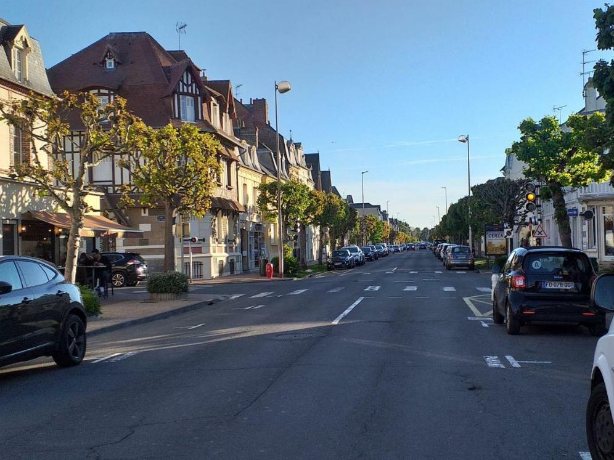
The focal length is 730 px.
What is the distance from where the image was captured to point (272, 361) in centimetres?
1041

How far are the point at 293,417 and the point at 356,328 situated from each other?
7833 millimetres

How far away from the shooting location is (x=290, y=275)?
142ft

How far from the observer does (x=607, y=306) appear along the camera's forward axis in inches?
181

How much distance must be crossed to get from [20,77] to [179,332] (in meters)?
15.3

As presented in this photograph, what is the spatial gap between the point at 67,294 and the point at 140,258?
2455 centimetres

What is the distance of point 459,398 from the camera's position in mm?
7817

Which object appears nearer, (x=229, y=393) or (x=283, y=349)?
(x=229, y=393)

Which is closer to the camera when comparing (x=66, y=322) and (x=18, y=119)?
(x=66, y=322)

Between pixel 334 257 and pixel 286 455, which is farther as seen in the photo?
pixel 334 257

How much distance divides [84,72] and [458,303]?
99.1 ft

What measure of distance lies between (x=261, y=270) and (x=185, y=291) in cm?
1922

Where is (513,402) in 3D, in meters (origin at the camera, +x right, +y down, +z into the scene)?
(2.12, 1.78, 7.60)

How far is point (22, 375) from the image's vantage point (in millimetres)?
9967

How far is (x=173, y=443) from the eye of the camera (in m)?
5.99

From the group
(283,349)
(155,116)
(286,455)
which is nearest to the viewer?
(286,455)

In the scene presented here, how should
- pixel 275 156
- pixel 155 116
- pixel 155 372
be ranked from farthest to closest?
pixel 275 156, pixel 155 116, pixel 155 372

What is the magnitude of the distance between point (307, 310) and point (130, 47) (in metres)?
30.0

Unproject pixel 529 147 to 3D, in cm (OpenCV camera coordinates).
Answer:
(855, -317, 2846)

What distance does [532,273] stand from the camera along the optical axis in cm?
1334

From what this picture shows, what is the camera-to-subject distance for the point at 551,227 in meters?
60.0

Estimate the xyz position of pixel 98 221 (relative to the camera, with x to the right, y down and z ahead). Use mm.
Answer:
(-7925, -329, 27530)

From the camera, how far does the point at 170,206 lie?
28.8m
